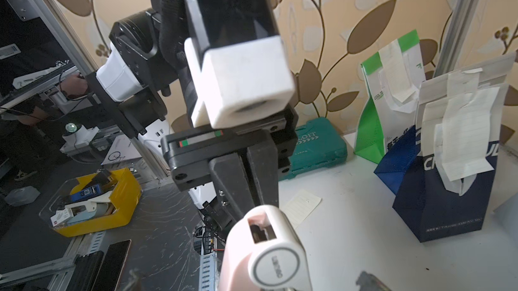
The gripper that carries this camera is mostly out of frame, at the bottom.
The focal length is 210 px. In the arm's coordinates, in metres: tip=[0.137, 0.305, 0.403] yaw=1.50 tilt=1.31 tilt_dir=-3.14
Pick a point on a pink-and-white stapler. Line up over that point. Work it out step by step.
Pink-and-white stapler: pixel (263, 262)
Going straight down, the gripper lands at: (249, 290)
Error right in the image ~ 0.009 m
Error up in the image ~ 0.006 m
Image right, in the arm's axes = (cos(yaw), sin(yaw)) = (cos(1.50), sin(1.50)) = (0.071, 0.997)
Image up, in the arm's axes = (-sin(yaw), cos(yaw)) = (-0.997, 0.071)
Move = error right * image right + error up * image up = 0.009 * (0.071, 0.997) + 0.006 * (-0.997, 0.071) = (-0.005, 0.009) m
New position = tip + move = (0.137, 0.305) + (-0.005, 0.009) = (0.132, 0.314) m
Distance to move = sqrt((-0.005)**2 + 0.009**2) = 0.010 m
Already lined up (within 0.02 m)? 0.010 < 0.02, so yes
